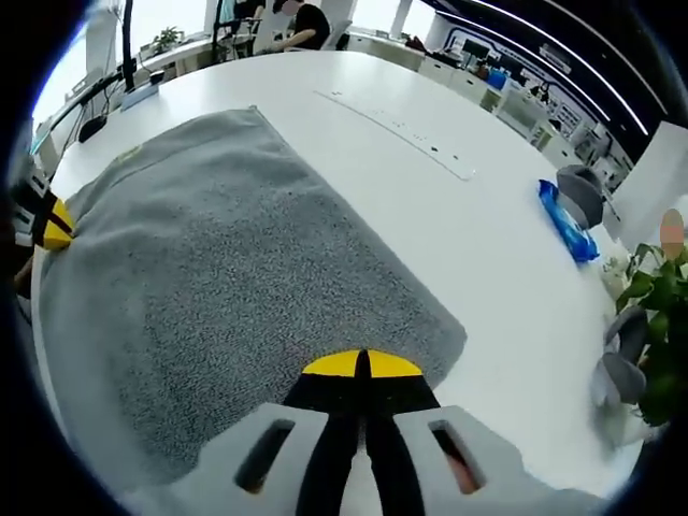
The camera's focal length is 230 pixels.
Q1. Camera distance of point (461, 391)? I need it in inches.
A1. 4.7 inches

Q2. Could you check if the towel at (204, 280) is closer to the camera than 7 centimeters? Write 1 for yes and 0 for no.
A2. 0

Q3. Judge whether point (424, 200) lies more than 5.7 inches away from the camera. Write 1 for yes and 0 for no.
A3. 1

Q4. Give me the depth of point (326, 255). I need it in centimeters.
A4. 14.3 centimeters

